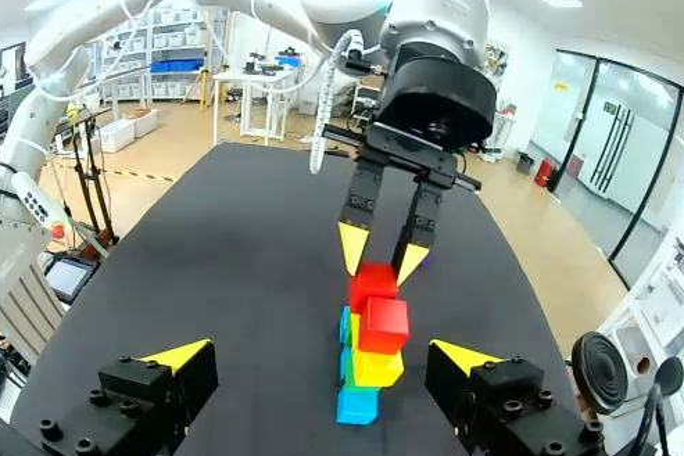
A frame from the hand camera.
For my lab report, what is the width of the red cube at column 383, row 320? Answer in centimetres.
3.2cm.

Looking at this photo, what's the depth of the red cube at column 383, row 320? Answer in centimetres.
19.2cm.

